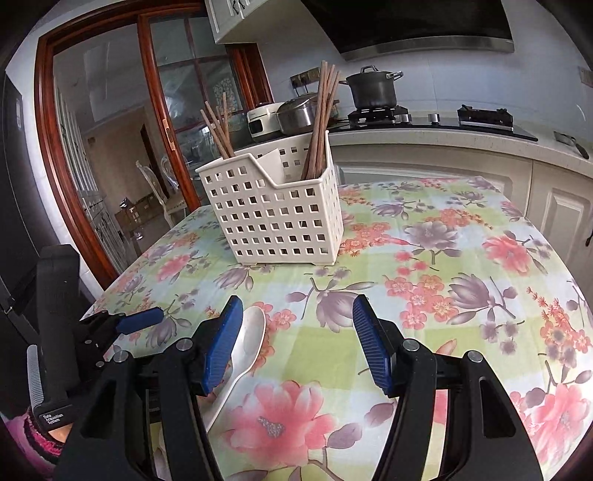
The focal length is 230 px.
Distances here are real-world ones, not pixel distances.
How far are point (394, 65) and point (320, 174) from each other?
3.680ft

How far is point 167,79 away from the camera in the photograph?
1030 millimetres

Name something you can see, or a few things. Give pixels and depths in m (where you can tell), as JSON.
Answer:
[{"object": "pot", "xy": [373, 87], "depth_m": 0.710}, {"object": "floral cloth", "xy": [445, 278], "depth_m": 0.206}, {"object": "wood-framed glass door", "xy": [199, 77]}, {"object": "cream perforated utensil basket", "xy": [274, 211], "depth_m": 0.251}]

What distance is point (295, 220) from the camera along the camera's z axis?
0.250 m

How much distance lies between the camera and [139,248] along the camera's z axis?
9.637ft

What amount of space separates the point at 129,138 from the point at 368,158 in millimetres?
5987

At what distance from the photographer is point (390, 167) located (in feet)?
2.168

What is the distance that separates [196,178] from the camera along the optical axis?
4.631ft

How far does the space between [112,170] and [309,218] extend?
6.031m

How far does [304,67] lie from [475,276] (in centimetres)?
155.4

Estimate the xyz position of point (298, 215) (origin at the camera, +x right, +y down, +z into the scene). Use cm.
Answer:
(0.1, -3.1, 24.5)

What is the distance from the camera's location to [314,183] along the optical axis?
21.7cm

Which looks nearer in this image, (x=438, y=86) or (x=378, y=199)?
(x=378, y=199)

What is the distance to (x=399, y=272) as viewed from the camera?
23.5cm

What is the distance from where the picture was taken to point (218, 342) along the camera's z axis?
0.082 meters

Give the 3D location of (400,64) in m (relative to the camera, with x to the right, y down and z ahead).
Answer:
(0.521, -0.915, 0.804)

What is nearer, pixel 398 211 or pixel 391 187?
pixel 398 211

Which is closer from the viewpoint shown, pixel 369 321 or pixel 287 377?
pixel 369 321
